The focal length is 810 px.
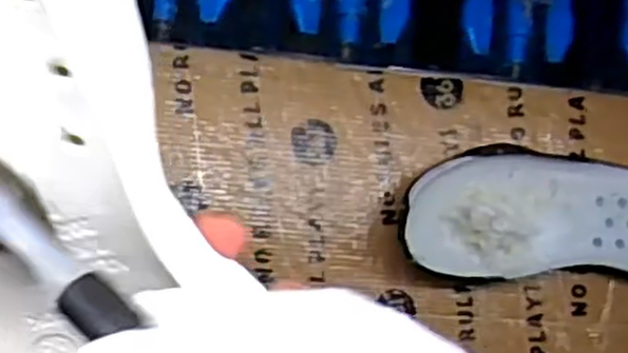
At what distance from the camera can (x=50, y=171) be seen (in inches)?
8.74

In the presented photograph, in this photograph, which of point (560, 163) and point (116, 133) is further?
point (560, 163)

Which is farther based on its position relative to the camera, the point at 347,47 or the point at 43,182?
the point at 347,47

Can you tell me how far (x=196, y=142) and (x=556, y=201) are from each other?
0.268 metres

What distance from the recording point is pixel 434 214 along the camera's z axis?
56.7 centimetres

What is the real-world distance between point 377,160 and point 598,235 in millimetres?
176

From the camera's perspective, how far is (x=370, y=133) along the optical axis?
596mm

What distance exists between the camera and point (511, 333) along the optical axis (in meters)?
0.605

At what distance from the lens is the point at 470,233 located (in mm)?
580

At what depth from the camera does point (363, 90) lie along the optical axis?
23.74 inches

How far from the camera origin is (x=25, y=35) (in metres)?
0.206

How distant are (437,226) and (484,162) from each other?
0.190 feet

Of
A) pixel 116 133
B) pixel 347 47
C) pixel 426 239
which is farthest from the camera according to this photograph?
pixel 347 47

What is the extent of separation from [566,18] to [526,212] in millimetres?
170

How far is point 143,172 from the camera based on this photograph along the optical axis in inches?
8.68

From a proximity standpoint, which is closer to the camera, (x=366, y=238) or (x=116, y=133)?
(x=116, y=133)

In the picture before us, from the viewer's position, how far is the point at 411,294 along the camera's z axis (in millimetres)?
602

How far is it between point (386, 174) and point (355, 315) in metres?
0.383

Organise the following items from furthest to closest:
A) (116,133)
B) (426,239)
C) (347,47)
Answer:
(347,47), (426,239), (116,133)

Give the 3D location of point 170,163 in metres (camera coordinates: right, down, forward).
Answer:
(-0.103, -0.008, 0.587)

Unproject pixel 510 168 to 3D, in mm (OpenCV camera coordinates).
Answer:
(144, -6, 595)

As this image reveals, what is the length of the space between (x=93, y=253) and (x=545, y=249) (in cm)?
43.7

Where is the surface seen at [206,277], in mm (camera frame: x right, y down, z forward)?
(-30, 29, 228)
